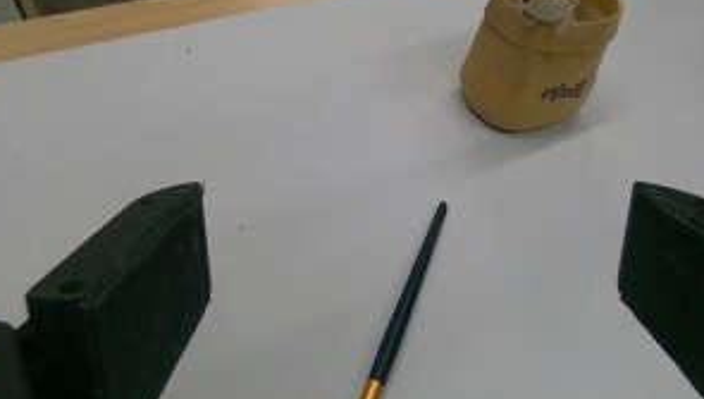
> Which is nearer to the camera, would you say: the cup located at (540, 48) or the brush located at (397, 326)?
The brush
> Give the 3D distance separating pixel (521, 132) and the brush located at (397, 326). Say it as you would aloud.
Seventeen centimetres
> How far is the cup located at (540, 48) located from pixel (158, 84)? Say it as you would aloud.
Twenty-four centimetres
